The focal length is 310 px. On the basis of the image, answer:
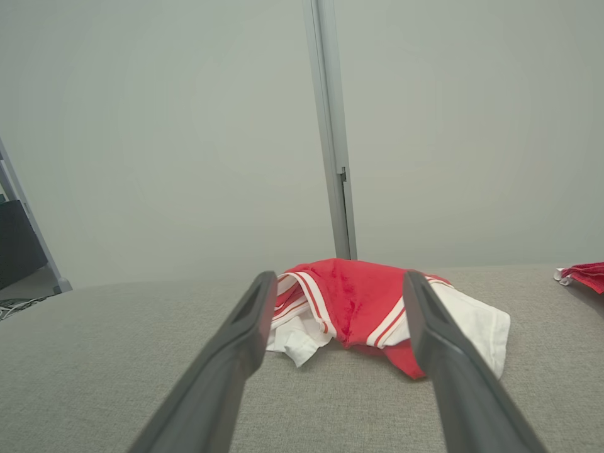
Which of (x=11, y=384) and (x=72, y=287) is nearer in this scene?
(x=11, y=384)

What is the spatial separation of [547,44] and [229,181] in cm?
75.1

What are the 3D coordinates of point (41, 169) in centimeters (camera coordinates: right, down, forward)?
(-75.0, -16.3, 97.2)

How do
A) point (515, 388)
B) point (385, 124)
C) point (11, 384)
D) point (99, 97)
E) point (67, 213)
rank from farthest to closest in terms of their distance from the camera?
point (67, 213)
point (99, 97)
point (385, 124)
point (11, 384)
point (515, 388)

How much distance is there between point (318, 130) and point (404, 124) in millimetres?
202

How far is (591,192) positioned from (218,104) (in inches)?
34.19

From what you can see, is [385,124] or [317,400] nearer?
[317,400]

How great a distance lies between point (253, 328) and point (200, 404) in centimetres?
2.3

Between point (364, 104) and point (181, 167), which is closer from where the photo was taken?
point (364, 104)

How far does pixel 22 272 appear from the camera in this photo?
1.862 m

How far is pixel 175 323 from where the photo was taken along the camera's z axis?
16.22 inches

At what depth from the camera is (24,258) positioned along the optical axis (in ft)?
6.211

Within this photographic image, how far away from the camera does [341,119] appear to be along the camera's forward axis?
72.5 cm

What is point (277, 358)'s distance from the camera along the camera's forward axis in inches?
12.03

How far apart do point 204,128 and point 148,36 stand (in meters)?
0.234

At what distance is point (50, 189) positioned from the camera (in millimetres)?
984

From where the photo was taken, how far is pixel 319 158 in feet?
2.545

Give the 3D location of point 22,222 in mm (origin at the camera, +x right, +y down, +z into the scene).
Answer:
(-1576, -20, 1878)

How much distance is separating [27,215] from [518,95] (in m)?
1.374

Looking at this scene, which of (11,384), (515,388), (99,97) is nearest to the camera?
(515,388)

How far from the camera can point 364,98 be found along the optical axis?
0.692m

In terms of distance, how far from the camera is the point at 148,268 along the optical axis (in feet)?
3.272

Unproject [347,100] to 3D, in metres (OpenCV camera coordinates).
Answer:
(0.103, -0.280, 0.704)
